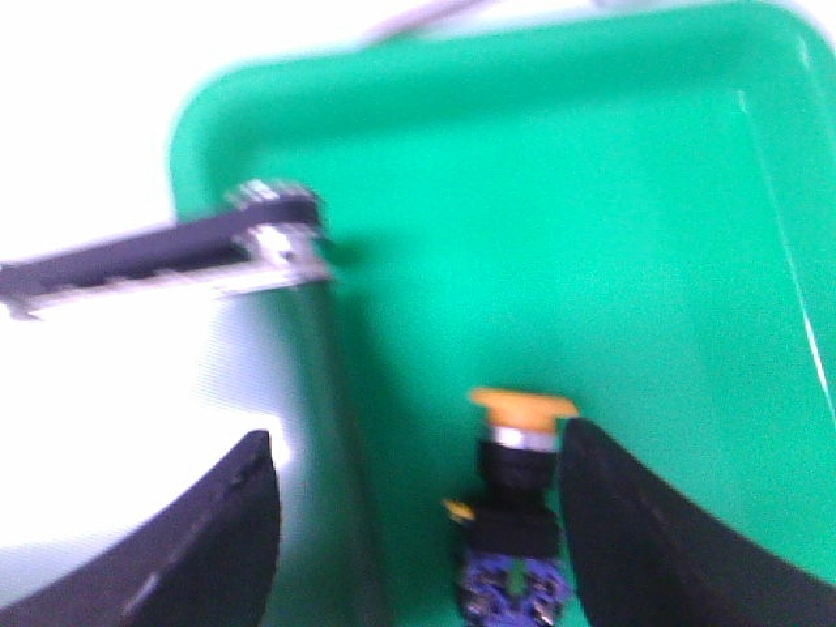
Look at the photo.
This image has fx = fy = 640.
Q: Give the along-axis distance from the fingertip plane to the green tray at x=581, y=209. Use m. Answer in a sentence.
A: Measured along the approach axis, the fingertips are short of the green tray at x=581, y=209 by 0.167 m.
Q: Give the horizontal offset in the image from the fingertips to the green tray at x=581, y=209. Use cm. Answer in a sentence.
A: In the left-right direction, the green tray at x=581, y=209 is displaced from the claw by 6.6 cm to the right.
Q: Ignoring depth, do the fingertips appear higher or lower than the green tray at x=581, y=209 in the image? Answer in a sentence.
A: The fingertips are lower in the image.
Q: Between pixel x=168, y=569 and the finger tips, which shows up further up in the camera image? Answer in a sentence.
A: In the camera image, the finger tips appear further up.
